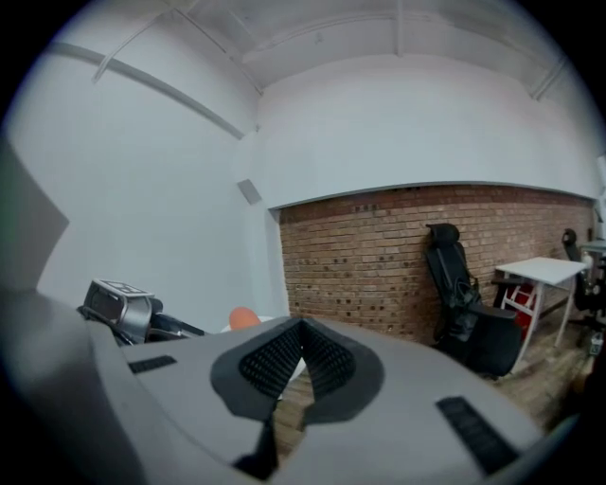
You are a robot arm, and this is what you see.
Out of the point at (259,261) and the point at (197,241), the one further from the camera is the point at (259,261).
The range from the camera to the point at (228,189) is 1.018 m.
Of the point at (388,221) and the point at (257,296), the lower depth value goes to the point at (388,221).
The estimated depth of the point at (383,195) from the camera is 1.010 m.
The segment joining the point at (366,320) and the point at (228,189) has a length of 1.566 m.
The depth at the point at (366,320) is 1.065 m.
